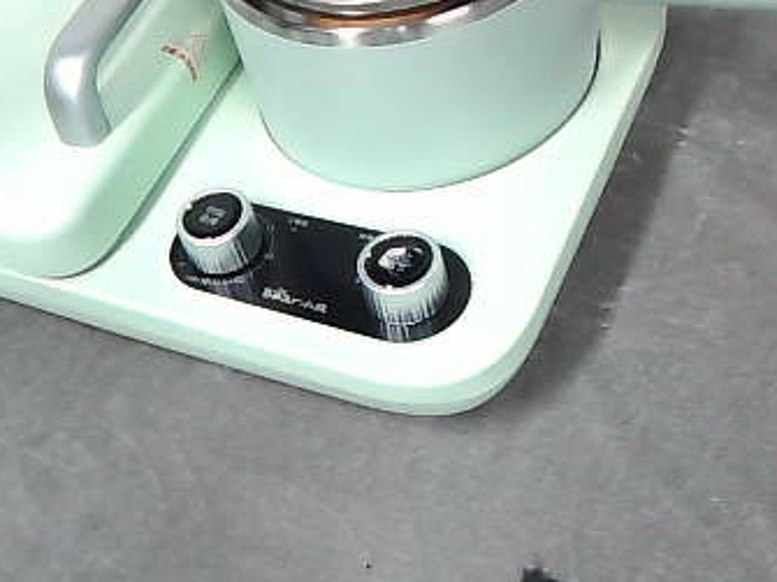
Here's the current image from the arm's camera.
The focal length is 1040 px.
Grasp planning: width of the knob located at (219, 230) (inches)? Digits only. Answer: 1.2
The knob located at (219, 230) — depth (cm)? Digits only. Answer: 43.5
